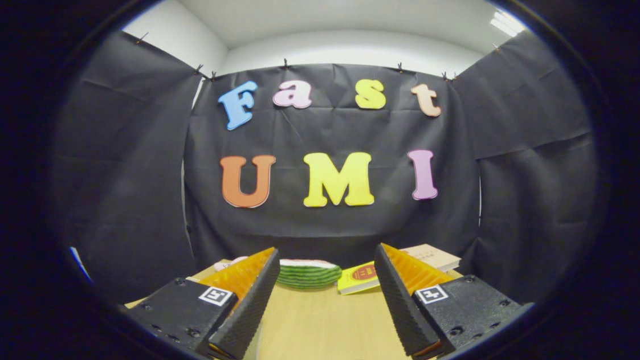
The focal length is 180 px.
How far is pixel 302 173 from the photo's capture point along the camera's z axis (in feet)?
2.998

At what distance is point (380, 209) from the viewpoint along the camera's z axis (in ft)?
2.897

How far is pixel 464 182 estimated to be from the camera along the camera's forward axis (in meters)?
0.893

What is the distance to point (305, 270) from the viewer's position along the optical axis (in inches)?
23.27

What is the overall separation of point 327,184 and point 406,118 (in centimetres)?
63.2

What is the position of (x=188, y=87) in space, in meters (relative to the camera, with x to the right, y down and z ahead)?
(-0.847, -0.665, 0.779)

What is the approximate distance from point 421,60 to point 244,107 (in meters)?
1.460

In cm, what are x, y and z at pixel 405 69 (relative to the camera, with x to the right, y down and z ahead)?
(61.3, -90.8, 97.7)

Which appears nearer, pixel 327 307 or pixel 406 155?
pixel 327 307

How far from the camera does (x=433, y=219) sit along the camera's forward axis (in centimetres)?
88.2

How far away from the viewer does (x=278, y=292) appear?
0.584 meters

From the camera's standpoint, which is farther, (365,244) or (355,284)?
(365,244)

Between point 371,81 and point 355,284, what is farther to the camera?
point 371,81

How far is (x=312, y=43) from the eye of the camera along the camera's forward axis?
106.0cm

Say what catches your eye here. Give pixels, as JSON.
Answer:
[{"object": "tan book", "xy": [432, 256]}]

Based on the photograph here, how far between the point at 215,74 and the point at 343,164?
4.055ft

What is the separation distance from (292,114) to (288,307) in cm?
102.7

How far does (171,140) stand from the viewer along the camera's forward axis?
0.756 metres
